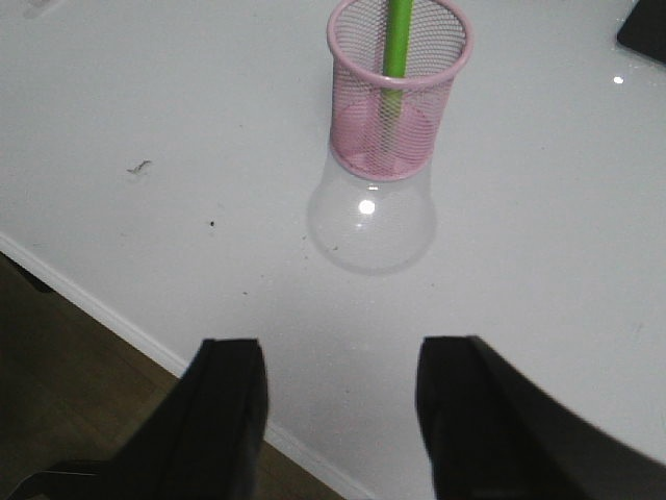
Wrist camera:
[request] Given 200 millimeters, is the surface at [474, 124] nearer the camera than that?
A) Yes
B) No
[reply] B
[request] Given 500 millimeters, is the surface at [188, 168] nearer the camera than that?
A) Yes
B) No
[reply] A
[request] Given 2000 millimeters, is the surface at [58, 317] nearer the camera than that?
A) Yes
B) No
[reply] A
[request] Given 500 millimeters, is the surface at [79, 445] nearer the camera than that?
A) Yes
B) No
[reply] B
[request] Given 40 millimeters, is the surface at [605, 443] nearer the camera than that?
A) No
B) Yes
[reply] A
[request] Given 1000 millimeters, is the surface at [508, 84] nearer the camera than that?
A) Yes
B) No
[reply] A
